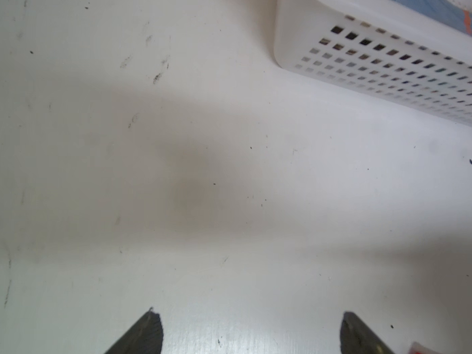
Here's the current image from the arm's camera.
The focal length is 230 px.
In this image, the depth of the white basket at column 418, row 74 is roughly 6.6 inches.
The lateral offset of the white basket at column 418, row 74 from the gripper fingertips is 4.9 inches to the right.
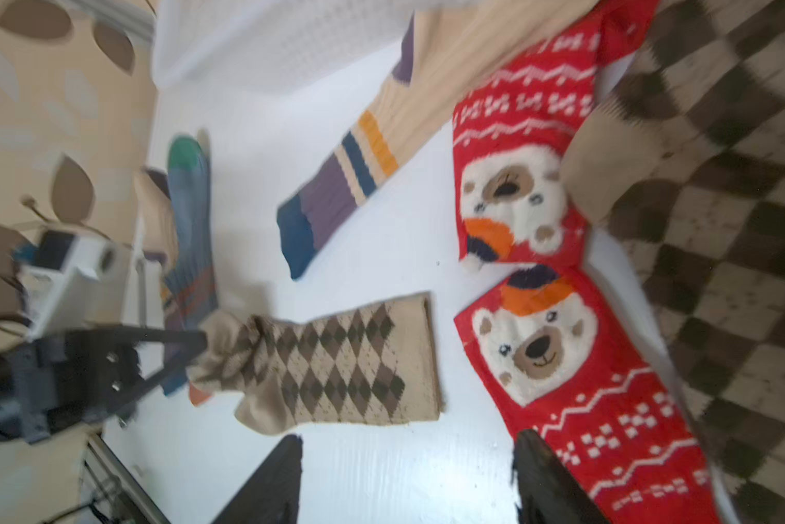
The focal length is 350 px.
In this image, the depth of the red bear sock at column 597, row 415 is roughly 6.2 inches.
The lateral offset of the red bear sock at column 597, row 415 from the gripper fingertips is 3.5 inches to the right.
